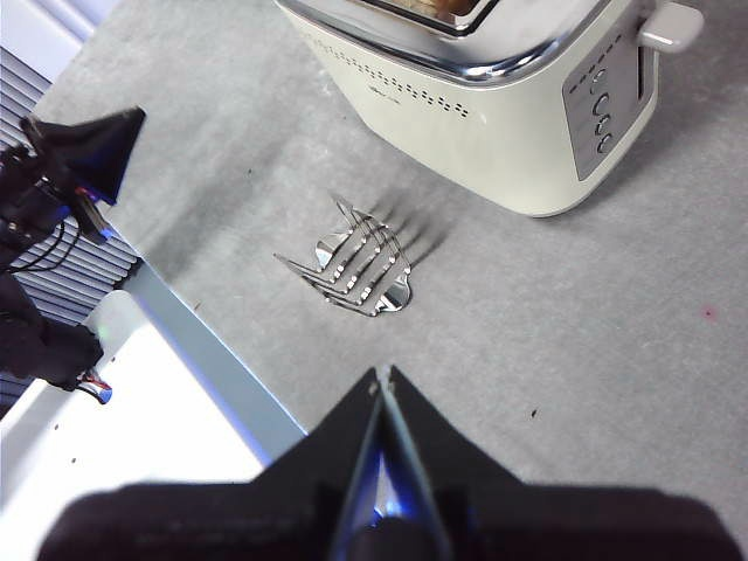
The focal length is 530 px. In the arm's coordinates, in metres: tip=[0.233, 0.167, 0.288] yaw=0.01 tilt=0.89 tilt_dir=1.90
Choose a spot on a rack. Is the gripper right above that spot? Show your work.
Rack: at (354, 270)
Where the gripper would land: (528, 494)
Error right in the picture ≈ -0.134 m
Error up in the picture ≈ 0.191 m
Picture right, in the arm's axes = (cos(yaw), sin(yaw)) = (cos(0.01), sin(0.01)) = (1.000, 0.010)
Picture up, in the arm's axes = (-sin(yaw), cos(yaw)) = (-0.010, 1.000)
Move = error right * picture right + error up * picture up = -0.134 * (1.000, 0.010) + 0.191 * (-0.010, 1.000) = (-0.136, 0.190) m
Target = tip + move = (0.233, 0.167) + (-0.136, 0.190) = (0.097, 0.357) m
Distance to move = sqrt((-0.136)^2 + 0.190^2) = 0.234 m
Lined up (within 0.02 m)? 0.234 >= 0.02, so no
